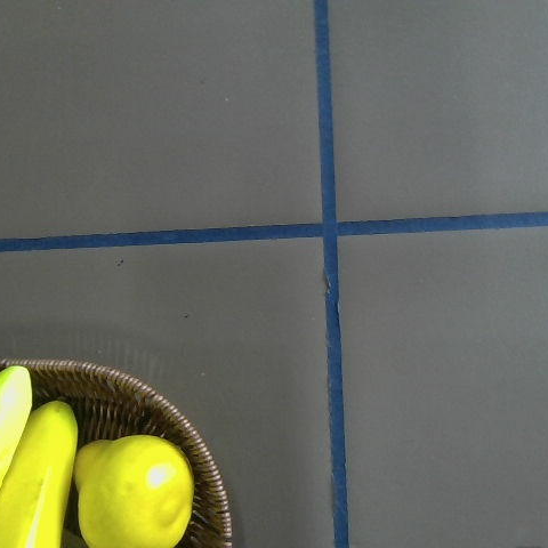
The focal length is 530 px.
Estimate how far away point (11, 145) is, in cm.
41.0
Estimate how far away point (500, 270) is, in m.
0.372
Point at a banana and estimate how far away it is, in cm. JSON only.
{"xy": [29, 508], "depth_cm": 31.5}
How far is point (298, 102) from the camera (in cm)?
38.9
